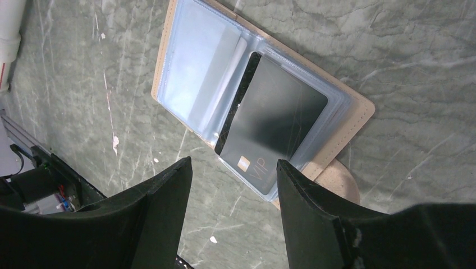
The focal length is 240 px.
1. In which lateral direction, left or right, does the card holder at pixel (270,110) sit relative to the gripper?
Right, as far as I can tell.
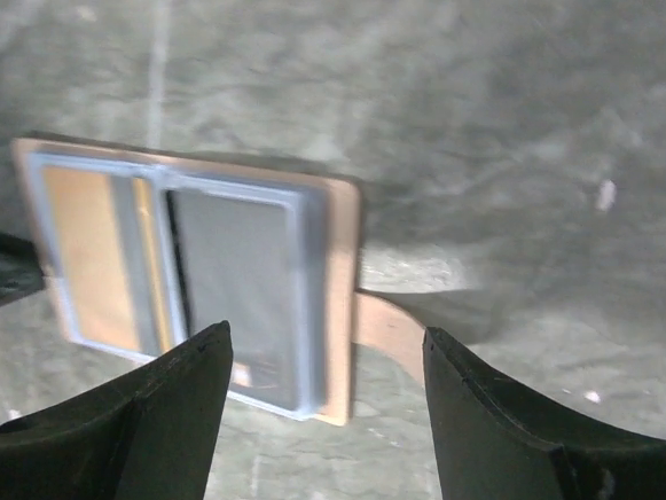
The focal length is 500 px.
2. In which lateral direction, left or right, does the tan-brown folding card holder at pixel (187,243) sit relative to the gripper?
Left, as far as I can tell.
